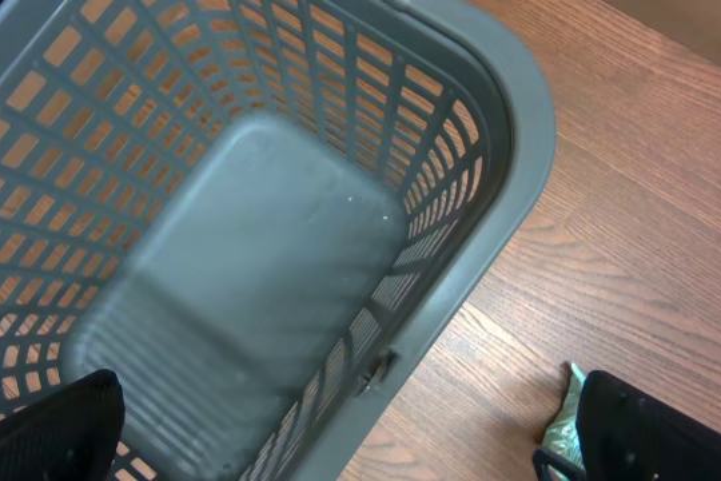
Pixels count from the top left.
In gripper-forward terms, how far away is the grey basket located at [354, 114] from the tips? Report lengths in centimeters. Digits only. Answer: 29.4
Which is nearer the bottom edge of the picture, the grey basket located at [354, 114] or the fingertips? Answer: the fingertips
